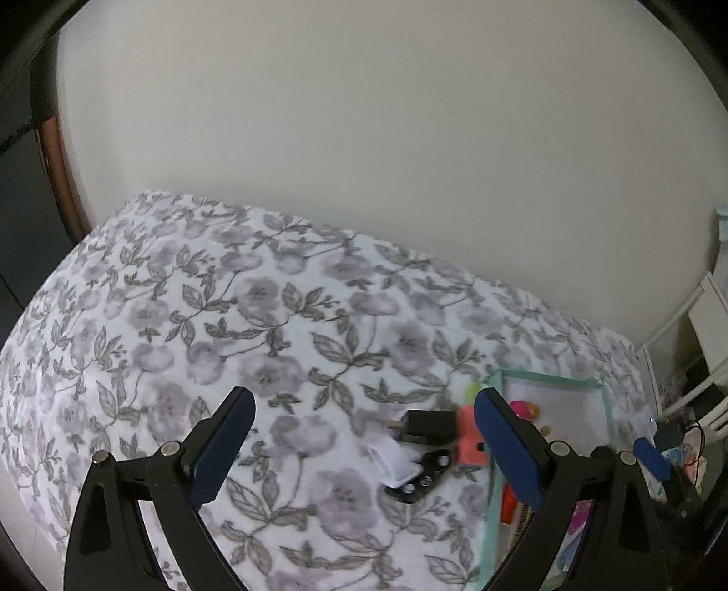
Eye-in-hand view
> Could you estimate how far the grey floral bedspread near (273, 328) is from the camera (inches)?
13.3 inches
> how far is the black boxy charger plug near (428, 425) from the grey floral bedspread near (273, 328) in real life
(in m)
0.215 metres
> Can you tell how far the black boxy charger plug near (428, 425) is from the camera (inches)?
9.9 inches
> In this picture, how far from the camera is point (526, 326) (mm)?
402 millimetres
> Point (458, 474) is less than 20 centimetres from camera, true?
no
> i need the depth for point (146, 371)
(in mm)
265 millimetres
